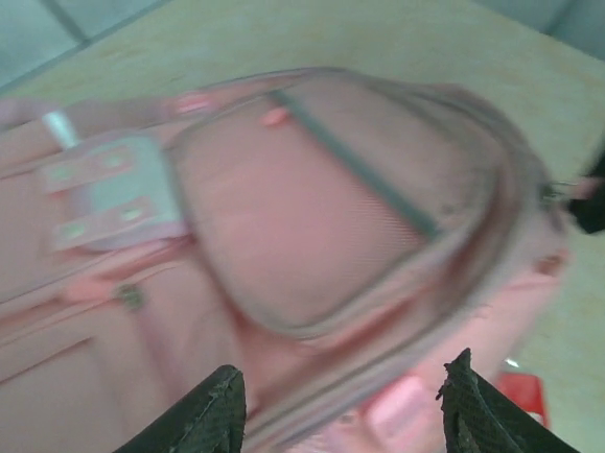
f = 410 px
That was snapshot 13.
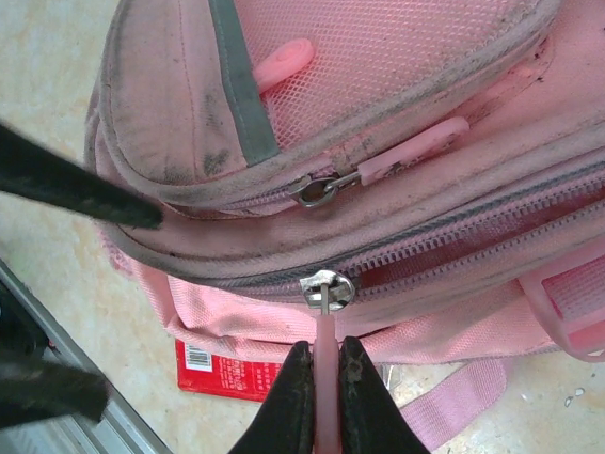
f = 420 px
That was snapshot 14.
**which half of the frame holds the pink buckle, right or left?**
Right.

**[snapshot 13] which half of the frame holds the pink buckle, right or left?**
Left.

